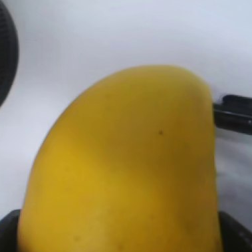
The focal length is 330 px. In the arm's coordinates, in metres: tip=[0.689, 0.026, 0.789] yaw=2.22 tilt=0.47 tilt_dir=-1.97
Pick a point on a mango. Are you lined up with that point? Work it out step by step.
Mango: pixel (123, 193)
Going straight down, the gripper lands at: (117, 244)
Error right in the picture ≈ 0.011 m
Error up in the picture ≈ 0.023 m
Picture right, in the arm's axes = (cos(yaw), sin(yaw)) = (cos(2.22), sin(2.22)) = (-0.605, 0.797)
Picture up, in the arm's axes = (-sin(yaw), cos(yaw)) = (-0.797, -0.605)
Move = error right · picture right + error up · picture up = 0.011 · (-0.605, 0.797) + 0.023 · (-0.797, -0.605) = (-0.025, -0.005) m
New position = tip + move = (0.689, 0.026) + (-0.025, -0.005) = (0.664, 0.021) m
Distance to move = √((-0.025)² + (-0.005)²) = 0.025 m
Lined up (within 0.02 m)? 0.025 ≥ 0.02, so no
